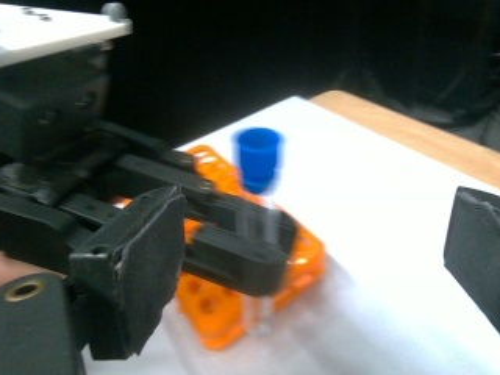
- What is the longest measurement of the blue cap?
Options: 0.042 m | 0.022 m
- 0.022 m
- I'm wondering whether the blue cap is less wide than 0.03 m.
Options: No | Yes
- Yes
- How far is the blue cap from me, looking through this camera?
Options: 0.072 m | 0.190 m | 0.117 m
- 0.117 m
